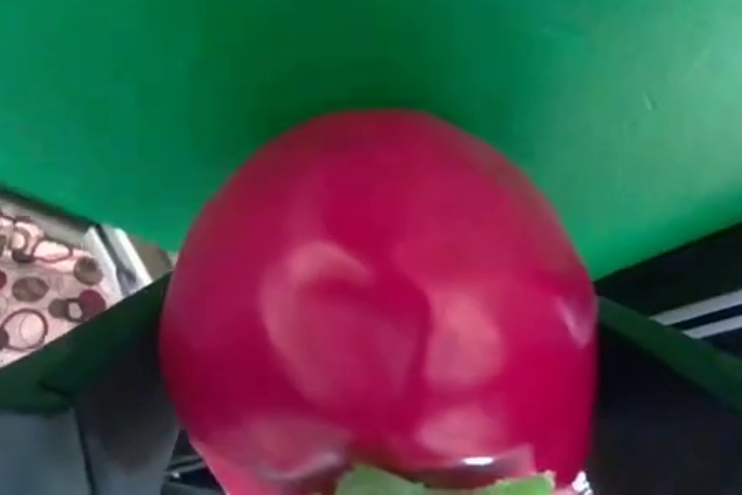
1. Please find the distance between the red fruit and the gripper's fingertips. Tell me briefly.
Something like 4.5 centimeters.
